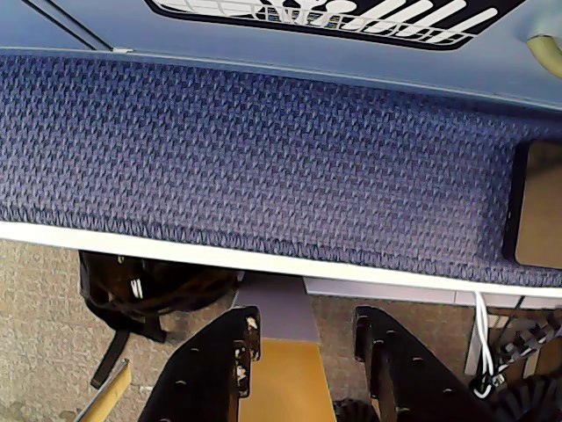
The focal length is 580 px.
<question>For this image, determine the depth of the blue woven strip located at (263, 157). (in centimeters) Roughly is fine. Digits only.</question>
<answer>31</answer>
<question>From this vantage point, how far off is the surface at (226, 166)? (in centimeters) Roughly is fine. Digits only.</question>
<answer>31</answer>
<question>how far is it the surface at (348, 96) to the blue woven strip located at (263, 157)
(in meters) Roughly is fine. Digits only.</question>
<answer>0.06</answer>
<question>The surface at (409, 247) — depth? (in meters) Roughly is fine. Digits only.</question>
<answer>0.32</answer>
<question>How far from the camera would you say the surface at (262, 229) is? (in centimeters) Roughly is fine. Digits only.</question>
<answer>32</answer>
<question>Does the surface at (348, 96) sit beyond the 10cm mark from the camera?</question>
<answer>Yes.</answer>
